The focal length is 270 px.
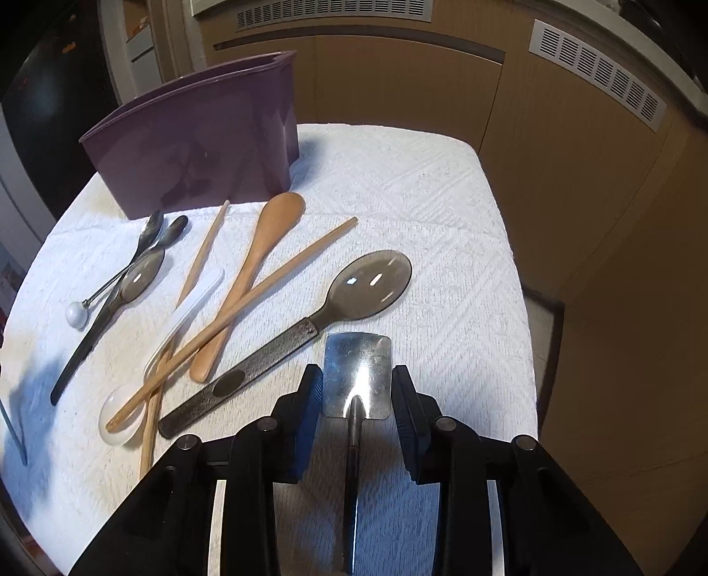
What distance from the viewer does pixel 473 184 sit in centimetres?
21.1

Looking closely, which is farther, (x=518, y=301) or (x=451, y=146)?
(x=451, y=146)

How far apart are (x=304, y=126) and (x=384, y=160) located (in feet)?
0.387

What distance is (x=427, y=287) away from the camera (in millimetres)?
155

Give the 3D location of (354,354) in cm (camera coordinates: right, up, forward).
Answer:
(0.0, -2.5, 12.4)

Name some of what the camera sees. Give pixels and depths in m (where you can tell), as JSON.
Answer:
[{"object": "black-handled large spoon", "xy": [371, 283], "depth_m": 0.144}, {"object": "metal square-bladed scoop", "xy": [359, 363], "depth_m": 0.122}, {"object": "cloth", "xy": [420, 200], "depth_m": 0.195}, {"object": "wooden spoon", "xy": [274, 221], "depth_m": 0.172}, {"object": "white spoon", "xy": [110, 410]}]

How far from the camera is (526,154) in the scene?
1.406ft

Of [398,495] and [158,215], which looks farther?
[158,215]

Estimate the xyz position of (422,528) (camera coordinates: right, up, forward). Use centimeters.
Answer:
(3.1, -10.4, 8.9)

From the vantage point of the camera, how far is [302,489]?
10.0cm

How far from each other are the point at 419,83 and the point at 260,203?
0.501 meters

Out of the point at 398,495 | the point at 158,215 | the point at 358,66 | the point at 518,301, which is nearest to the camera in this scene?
the point at 398,495

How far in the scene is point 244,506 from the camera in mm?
47

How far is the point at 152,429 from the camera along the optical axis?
0.105m

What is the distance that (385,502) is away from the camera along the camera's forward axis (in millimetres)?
98

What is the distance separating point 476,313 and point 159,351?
188 millimetres

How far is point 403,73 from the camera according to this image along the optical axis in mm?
429

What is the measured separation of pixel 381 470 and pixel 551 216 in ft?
2.146
